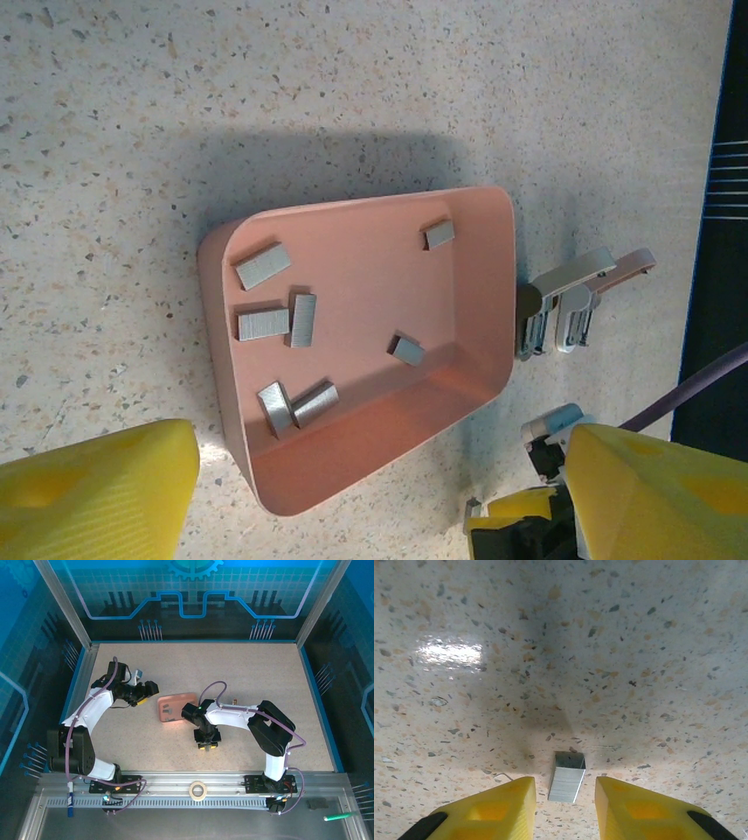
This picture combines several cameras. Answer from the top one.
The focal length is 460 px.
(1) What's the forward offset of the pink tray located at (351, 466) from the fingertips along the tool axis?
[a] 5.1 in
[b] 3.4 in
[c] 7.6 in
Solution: b
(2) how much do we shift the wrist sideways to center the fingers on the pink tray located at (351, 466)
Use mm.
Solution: left by 14 mm
